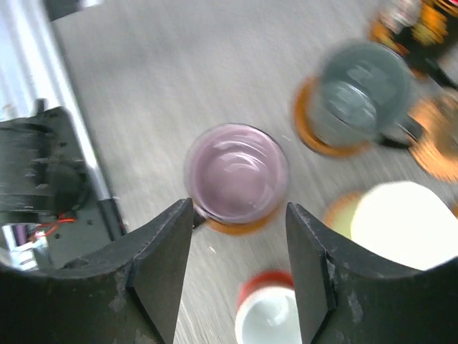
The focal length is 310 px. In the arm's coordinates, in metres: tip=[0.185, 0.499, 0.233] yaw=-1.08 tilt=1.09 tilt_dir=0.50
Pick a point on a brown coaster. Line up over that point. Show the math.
Brown coaster: pixel (311, 141)
Where the gripper would land: (240, 222)
Offset right in the picture ≈ 0.081 m
Offset up in the picture ≈ 0.097 m
Picture right, in the arm's axes = (cos(yaw), sin(yaw)) = (cos(-1.08), sin(-1.08)) = (0.471, -0.882)
Picture up, in the arm's axes = (-sin(yaw), cos(yaw)) = (0.882, 0.471)
Move = offset right * picture right + offset up * picture up = 0.081 * (0.471, -0.882) + 0.097 * (0.882, 0.471) = (0.124, -0.026) m
Target = tip + move = (0.185, 0.499) + (0.124, -0.026) = (0.309, 0.473) m
Length of the move = sqrt(0.124^2 + (-0.026)^2) = 0.127 m
Lined up already (within 0.02 m)? 0.127 >= 0.02, so no
